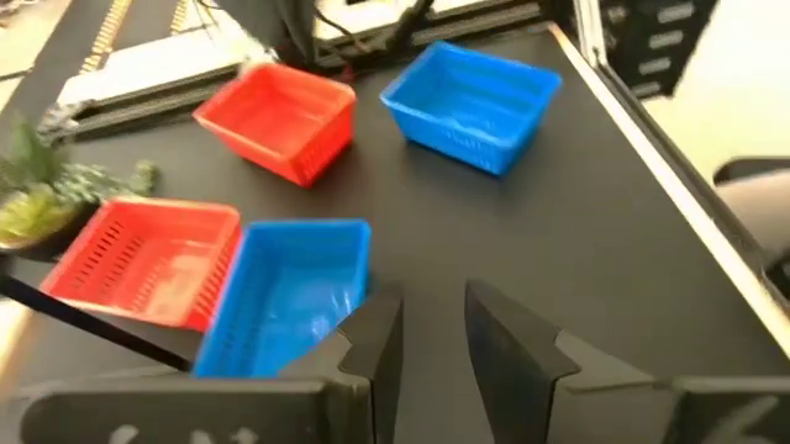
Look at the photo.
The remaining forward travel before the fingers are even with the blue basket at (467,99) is 0.41 m.
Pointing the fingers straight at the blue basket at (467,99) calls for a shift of 0.07 m to the right and 0.03 m up.
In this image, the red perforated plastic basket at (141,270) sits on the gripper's left.
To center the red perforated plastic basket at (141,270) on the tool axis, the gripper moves 0.28 m to the left and 0.13 m down.
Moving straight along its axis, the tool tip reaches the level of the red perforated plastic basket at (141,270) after 0.28 m.
